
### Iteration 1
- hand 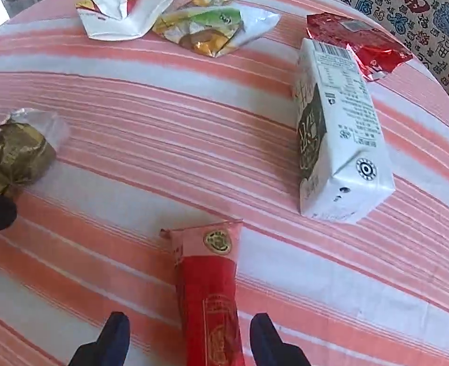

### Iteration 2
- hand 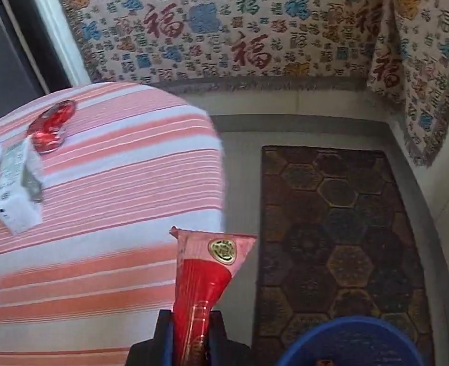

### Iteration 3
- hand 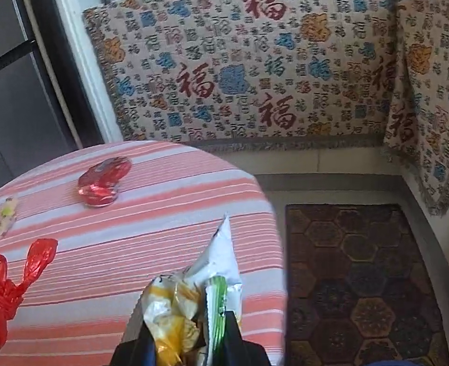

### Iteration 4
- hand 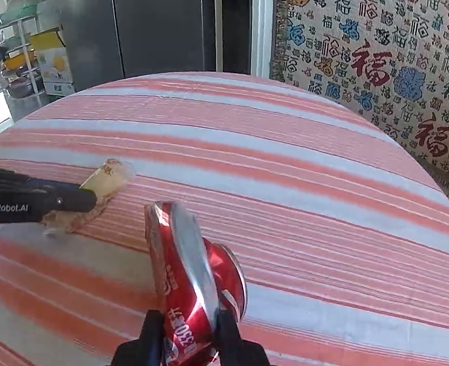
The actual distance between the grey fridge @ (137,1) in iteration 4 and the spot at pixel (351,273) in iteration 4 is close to 1.08 meters.
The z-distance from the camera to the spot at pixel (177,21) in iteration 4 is 0.86 meters.
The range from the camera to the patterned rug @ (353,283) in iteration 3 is 0.73 meters.
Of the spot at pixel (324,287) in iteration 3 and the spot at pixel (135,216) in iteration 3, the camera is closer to the spot at pixel (135,216) in iteration 3.
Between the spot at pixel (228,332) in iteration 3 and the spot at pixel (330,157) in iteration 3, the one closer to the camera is the spot at pixel (228,332) in iteration 3.
